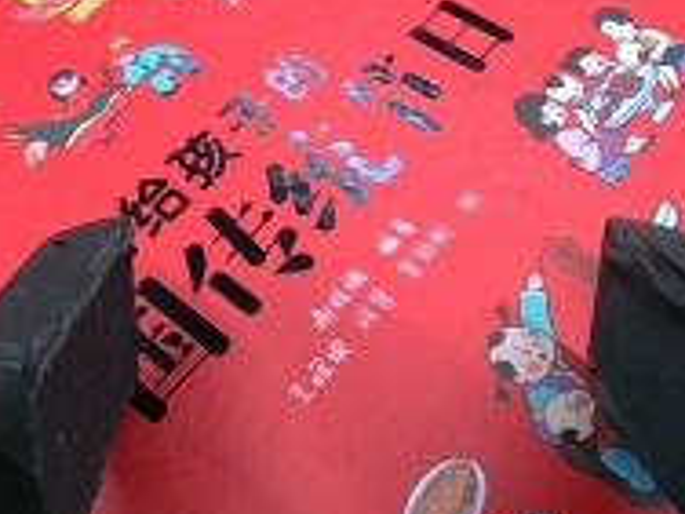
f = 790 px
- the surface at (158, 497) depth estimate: 9.9 cm.
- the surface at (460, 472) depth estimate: 10.2 cm.
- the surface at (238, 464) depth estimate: 10.1 cm.
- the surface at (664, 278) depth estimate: 8.1 cm.
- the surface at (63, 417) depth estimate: 6.8 cm.
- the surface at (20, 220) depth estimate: 11.9 cm.
